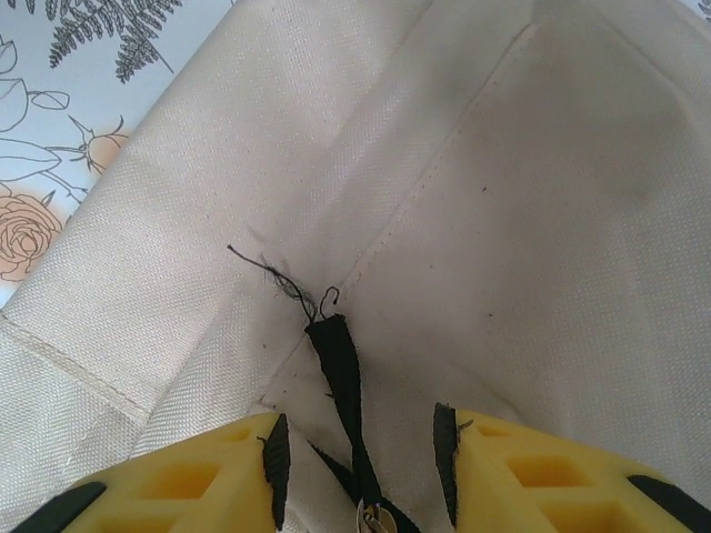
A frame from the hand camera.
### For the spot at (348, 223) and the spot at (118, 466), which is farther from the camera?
the spot at (348, 223)

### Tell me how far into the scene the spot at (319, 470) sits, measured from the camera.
12.3 cm

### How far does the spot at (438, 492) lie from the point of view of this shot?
12.4 cm

